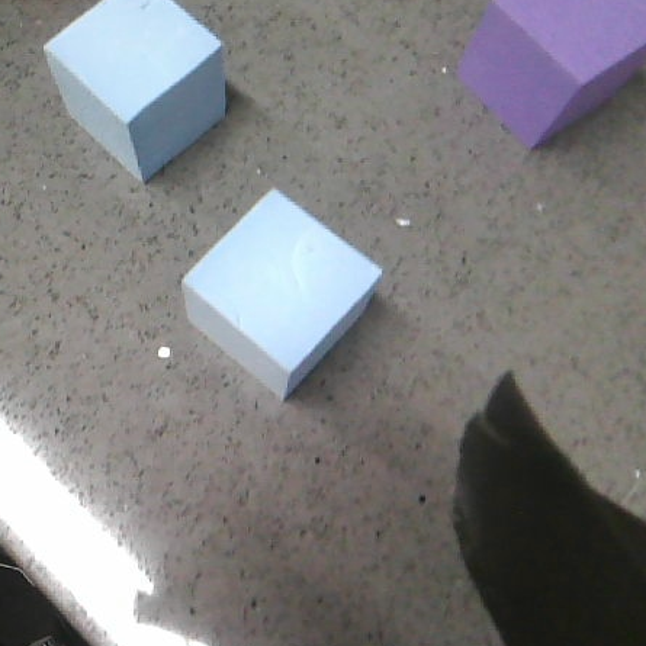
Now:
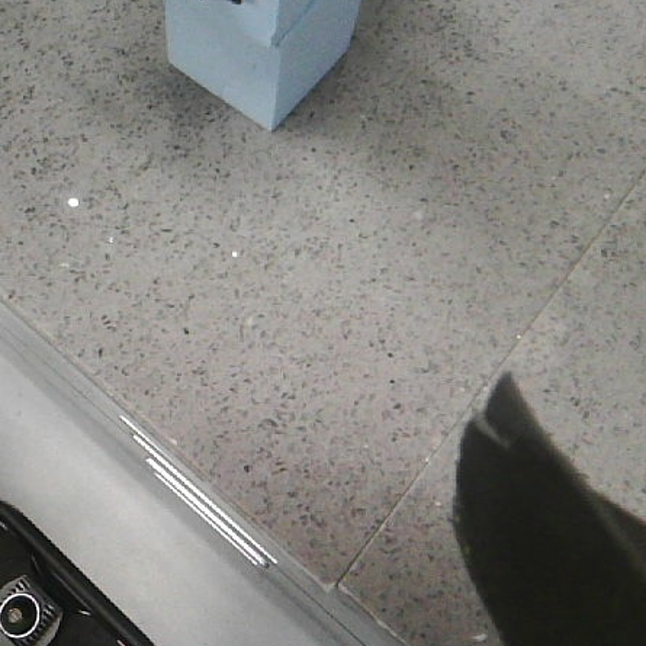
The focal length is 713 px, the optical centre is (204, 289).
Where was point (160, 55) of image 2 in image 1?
[180, 312]
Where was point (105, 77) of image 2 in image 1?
[127, 334]
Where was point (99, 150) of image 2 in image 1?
[118, 414]
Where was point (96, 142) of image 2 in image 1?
[116, 406]
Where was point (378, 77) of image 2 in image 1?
[390, 346]
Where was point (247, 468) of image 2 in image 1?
out of view
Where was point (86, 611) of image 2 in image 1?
out of view
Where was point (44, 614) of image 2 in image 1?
out of view
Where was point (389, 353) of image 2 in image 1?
out of view
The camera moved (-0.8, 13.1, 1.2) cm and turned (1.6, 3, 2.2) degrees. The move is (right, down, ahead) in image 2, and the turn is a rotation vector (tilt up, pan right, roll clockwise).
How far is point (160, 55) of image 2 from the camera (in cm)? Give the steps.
Same point in image 1: (180, 312)
Lens distortion: small
Without the rotation = (180, 312) rotated by (-1.6, -3, -2.2) degrees = (144, 334)
Parallax in y = 334 - 55 = 279 px
Pixels from centre = 334 - 289 = 45 px
Depth = (focal length * move down - pixels from centre * move ahead) / parallax = (713 * 13.1 - 45 * 1.2) / 279 = (9340.3 - 54) / 279 = 9286.3 / 279 = 33.3 cm
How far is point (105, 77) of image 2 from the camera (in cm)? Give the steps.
Same point in image 1: (127, 334)
Lens distortion: small
Without the rotation = (127, 334) rotated by (-1.6, -3, -2.2) degrees = (91, 358)
Parallax in y = 358 - 77 = 281 px
Pixels from centre = 358 - 289 = 69 px
Depth = (focal length * move down - pixels from centre * move ahead) / parallax = (713 * 13.1 - 69 * 1.2) / 281 = (9340.3 - 82.8) / 281 = 9257.5 / 281 = 32.9 cm
